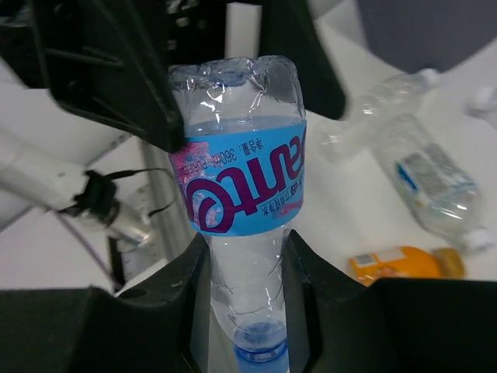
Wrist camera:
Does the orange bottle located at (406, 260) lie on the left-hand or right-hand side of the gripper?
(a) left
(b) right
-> b
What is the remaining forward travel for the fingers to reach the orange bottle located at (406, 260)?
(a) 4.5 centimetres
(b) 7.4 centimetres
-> b
